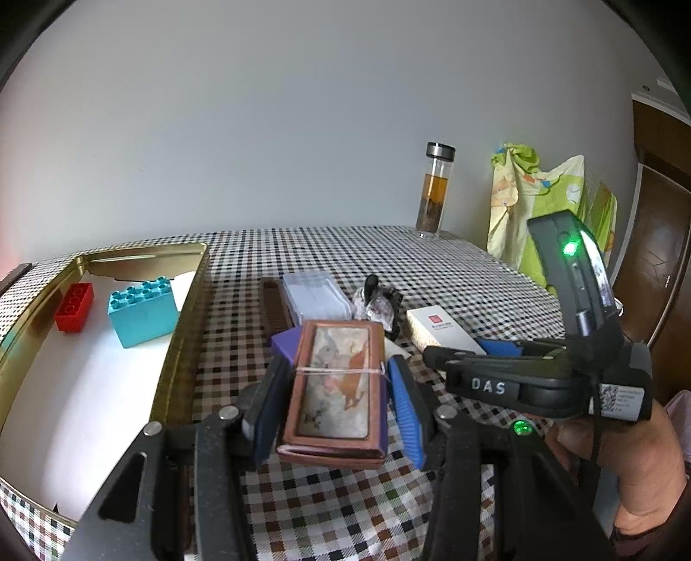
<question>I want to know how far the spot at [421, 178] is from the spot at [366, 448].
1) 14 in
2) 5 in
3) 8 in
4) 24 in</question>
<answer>4) 24 in</answer>
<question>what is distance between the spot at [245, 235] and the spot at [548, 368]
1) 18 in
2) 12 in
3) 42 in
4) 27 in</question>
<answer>1) 18 in</answer>
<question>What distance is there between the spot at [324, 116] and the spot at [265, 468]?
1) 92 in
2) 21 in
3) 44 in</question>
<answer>2) 21 in</answer>
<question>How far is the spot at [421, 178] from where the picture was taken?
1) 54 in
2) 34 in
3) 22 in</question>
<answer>3) 22 in</answer>
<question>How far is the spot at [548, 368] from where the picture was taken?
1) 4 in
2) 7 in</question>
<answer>1) 4 in</answer>
